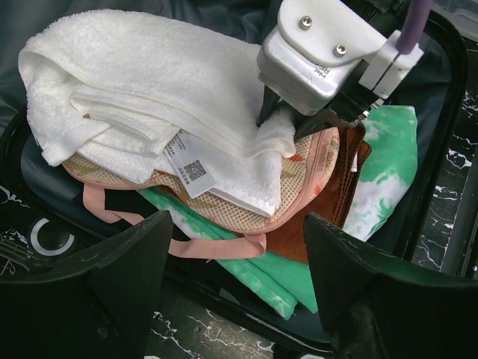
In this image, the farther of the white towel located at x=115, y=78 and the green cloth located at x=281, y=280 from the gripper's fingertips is the white towel.
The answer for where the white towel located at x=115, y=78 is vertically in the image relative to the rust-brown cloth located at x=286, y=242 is up.
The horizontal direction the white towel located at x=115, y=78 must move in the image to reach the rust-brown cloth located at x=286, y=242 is right.
